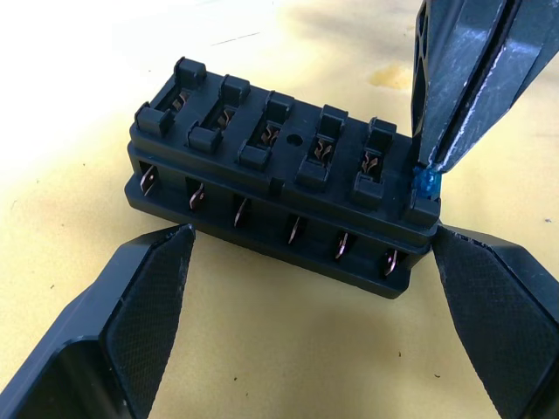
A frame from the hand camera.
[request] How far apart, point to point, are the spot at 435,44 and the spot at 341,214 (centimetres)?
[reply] Around 5cm.
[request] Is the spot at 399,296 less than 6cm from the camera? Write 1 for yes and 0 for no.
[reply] 0
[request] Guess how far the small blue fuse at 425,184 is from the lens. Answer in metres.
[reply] Roughly 0.10m from the viewpoint.
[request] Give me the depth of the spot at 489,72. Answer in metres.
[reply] Somewhere near 0.08m.
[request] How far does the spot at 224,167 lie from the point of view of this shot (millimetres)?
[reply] It's 98mm away.
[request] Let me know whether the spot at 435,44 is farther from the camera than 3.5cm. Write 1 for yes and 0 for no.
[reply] 1
